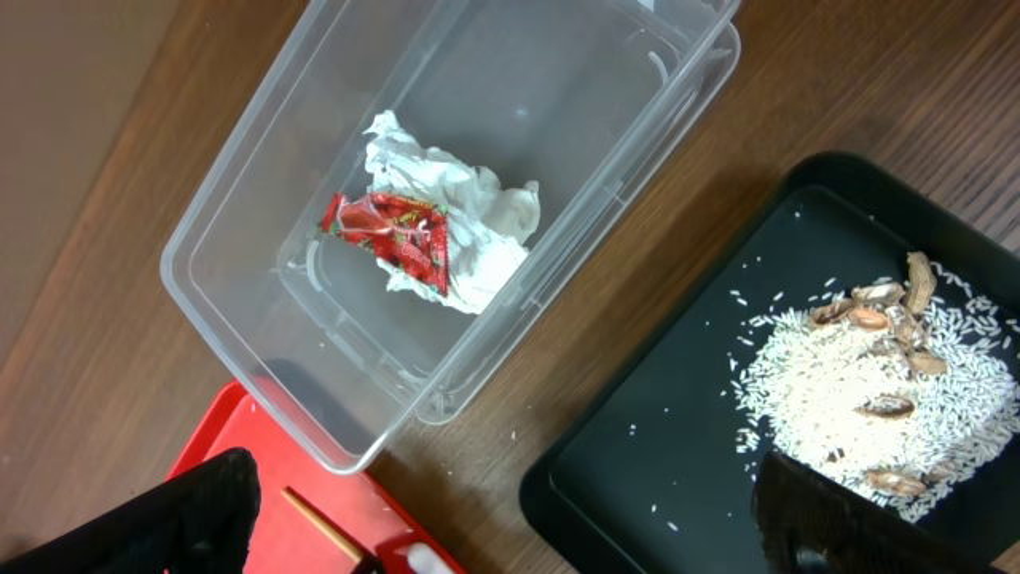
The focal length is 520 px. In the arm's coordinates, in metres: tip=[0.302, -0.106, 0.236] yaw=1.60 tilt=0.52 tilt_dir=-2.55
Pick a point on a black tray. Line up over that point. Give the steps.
Black tray: at (845, 220)
Going straight down, the gripper lands at: (619, 342)
Gap right in the image ≈ 0.125 m
Gap up in the image ≈ 0.072 m
Image right, in the arm's axes = (cos(yaw), sin(yaw)) = (cos(1.60), sin(1.60)) = (-0.029, 1.000)
Image up, in the arm's axes = (-sin(yaw), cos(yaw)) = (-1.000, -0.029)
Move = gap right · image right + gap up · image up = 0.125 · (-0.029, 1.000) + 0.072 · (-1.000, -0.029) = (-0.076, 0.123) m
Target = tip + move = (0.302, -0.106) + (-0.076, 0.123) = (0.226, 0.017) m
Distance to move = √((-0.076)² + 0.123²) = 0.145 m
Lined up before moving (within 0.02 m)? 0.145 ≥ 0.02, so no
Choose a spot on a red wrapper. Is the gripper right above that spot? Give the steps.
Red wrapper: at (391, 224)
Going straight down, the gripper lands at: (619, 342)
Gap right in the image ≈ -0.143 m
Gap up in the image ≈ 0.076 m
Image right, in the arm's axes = (cos(yaw), sin(yaw)) = (cos(1.60), sin(1.60)) = (-0.029, 1.000)
Image up, in the arm's axes = (-sin(yaw), cos(yaw)) = (-1.000, -0.029)
Move = gap right · image right + gap up · image up = -0.143 · (-0.029, 1.000) + 0.076 · (-1.000, -0.029) = (-0.072, -0.145) m
Target = tip + move = (0.302, -0.106) + (-0.072, -0.145) = (0.230, -0.251) m
Distance to move = √((-0.072)² + (-0.145)²) = 0.162 m
Lined up (within 0.02 m)? 0.162 ≥ 0.02, so no
